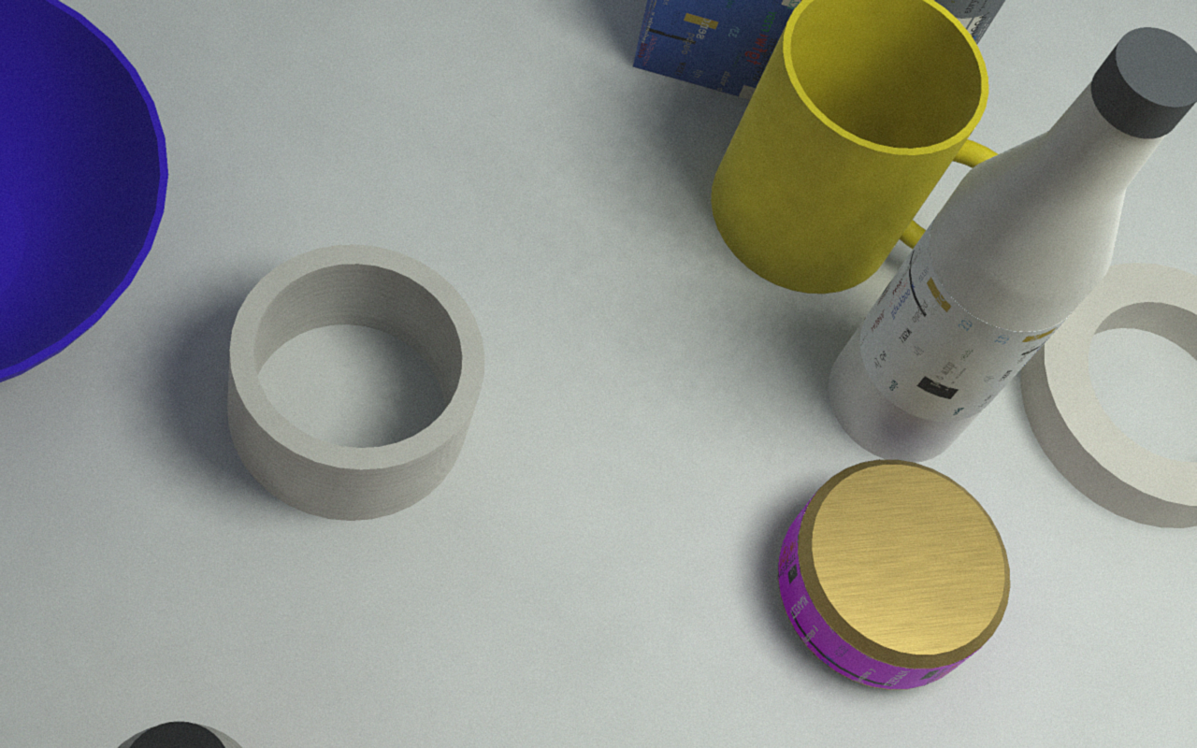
> How far away does the mug at [830, 179] sit from the point where this was shot (millimetres)? Number only.
679
> Tell me the distance from the viewpoint to the can at [893, 574]. (Unit: millimetres) Number only.
658
> depth of point [375, 165] relative to point [242, 374], how much more
(Unit: millimetres) Number only.
109
> From the camera, how far is point [79, 72] (millimetres)? Number only.
681
